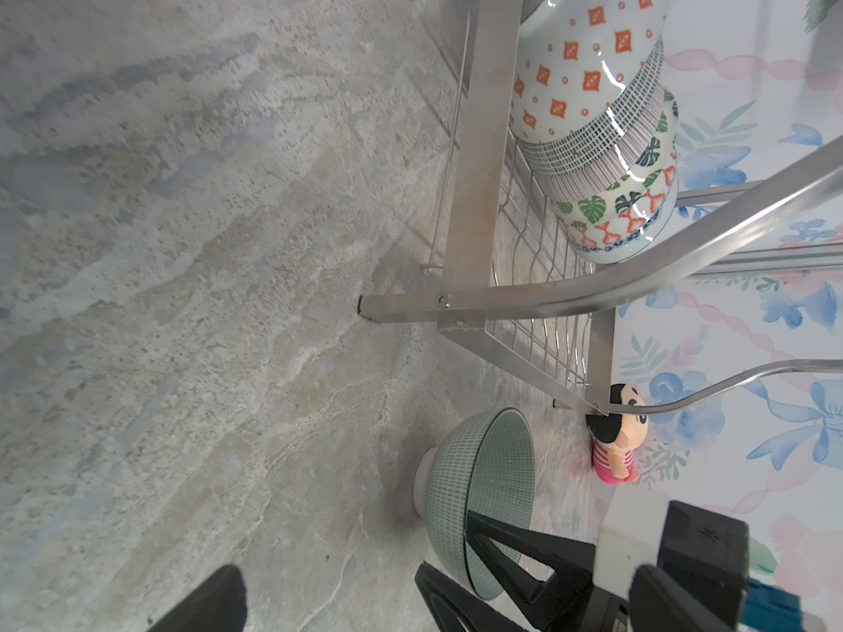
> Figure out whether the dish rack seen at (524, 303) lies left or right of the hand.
right
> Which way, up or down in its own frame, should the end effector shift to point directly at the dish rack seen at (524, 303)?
up
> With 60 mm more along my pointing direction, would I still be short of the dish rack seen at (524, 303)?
yes
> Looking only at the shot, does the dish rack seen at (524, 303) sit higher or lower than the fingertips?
higher
